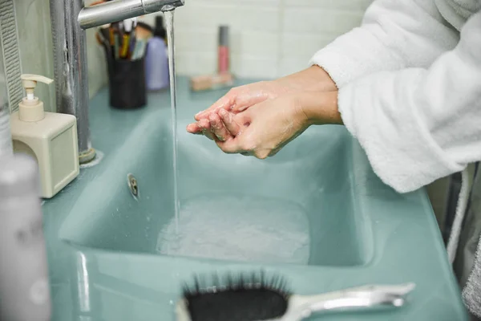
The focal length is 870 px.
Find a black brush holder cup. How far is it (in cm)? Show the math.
Position in the image: (127, 84)
Edges: (127, 60), (128, 108)
Size in the image = √((128 - 127)² + (108 - 60)²) = 48 px
Real size ≈ 8.2 cm
Depth = focal length · real size / size in the image = 870 · 8.2 / 48 = 148.6 cm
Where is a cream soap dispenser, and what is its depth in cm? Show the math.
Position in the image: (46, 139)
Edges: (22, 75), (63, 187)
Size in the image = √((63 - 22)² + (187 - 75)²) = 119 px
Real size ≈ 15.8 cm
Depth = focal length · real size / size in the image = 870 · 15.8 / 119 = 115.5 cm
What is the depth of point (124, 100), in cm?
148.2
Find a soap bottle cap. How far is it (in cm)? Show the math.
Position in the image: (30, 100)
Edges: (30, 120), (34, 75)
Size in the image = √((34 - 30)² + (120 - 75)²) = 45 px
Real size ≈ 6.0 cm
Depth = focal length · real size / size in the image = 870 · 6.0 / 45 = 116.0 cm
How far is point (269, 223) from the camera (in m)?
1.382
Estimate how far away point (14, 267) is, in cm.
86.1
